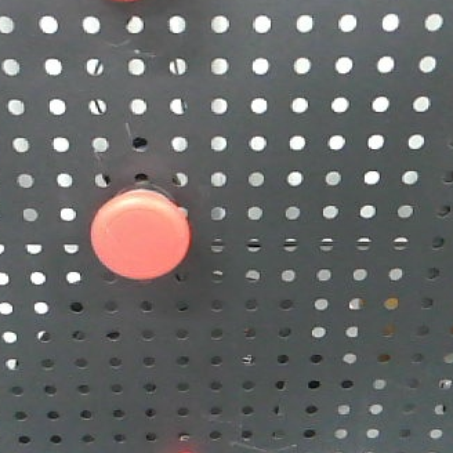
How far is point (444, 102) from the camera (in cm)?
26.7
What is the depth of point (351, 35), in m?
0.255
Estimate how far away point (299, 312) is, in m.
0.308
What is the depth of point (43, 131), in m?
0.268
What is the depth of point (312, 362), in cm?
32.2
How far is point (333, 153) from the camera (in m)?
0.274
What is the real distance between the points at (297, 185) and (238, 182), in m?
0.025
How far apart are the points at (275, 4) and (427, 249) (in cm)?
12.6
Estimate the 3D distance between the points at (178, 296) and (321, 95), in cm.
10.8
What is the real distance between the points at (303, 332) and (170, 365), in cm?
6.4
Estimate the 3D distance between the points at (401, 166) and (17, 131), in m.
0.155
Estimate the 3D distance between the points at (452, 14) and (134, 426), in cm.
23.6
